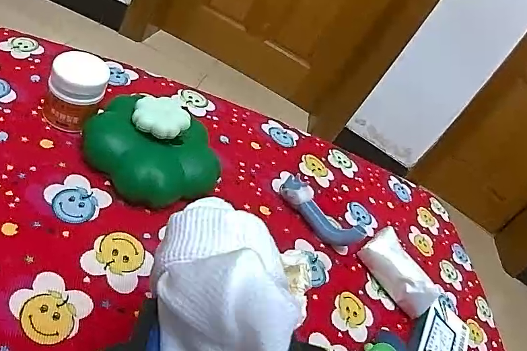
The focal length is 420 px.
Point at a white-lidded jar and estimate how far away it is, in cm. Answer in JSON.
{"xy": [80, 74], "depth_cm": 24.5}
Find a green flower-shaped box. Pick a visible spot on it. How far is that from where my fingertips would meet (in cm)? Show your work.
Where the fingertips would meet: at (219, 313), depth ≈ 13.1 cm
Green flower-shaped box: at (151, 171), depth ≈ 24.6 cm
Ahead = object depth − fingertip depth = 24.6 − 13.1 = 11.5 cm
Right of the fingertips ≈ -4.1 cm
Down from the fingertips ≈ -5.5 cm
Straight-line distance = √(ahead² + right² + down²) = √(11.5² + (-4.1)² + (-5.5)²) = 13.4 cm
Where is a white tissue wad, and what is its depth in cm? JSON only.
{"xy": [390, 265], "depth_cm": 29.6}
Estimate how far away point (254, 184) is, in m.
0.31
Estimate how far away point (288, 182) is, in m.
0.31
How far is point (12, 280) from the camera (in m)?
0.18
